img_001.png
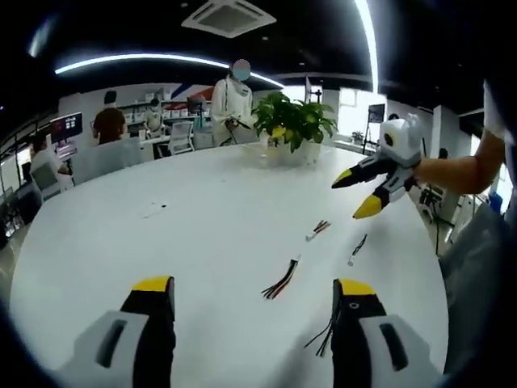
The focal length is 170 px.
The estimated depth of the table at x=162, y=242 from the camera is 24.2 cm.
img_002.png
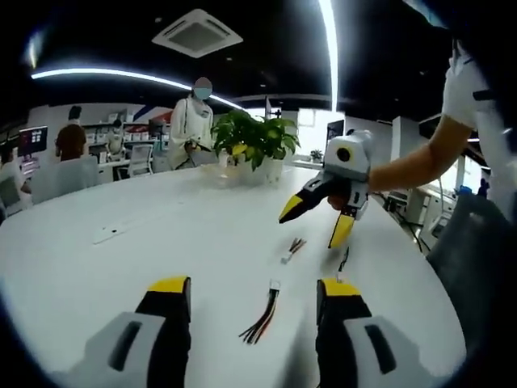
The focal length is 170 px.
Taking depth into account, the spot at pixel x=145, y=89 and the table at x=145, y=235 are 572.9 cm apart.
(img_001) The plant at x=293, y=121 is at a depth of 60.7 cm.
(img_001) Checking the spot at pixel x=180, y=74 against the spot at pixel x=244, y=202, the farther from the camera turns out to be the spot at pixel x=180, y=74.
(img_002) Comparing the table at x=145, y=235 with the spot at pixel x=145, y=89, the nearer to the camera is the table at x=145, y=235.
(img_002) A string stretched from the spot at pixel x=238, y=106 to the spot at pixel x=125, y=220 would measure 631.9 cm.
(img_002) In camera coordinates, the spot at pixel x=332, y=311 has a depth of 6.8 cm.
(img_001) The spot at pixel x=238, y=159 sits 80.0 cm from the camera.
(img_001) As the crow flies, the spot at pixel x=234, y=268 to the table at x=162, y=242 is 13.1 cm.
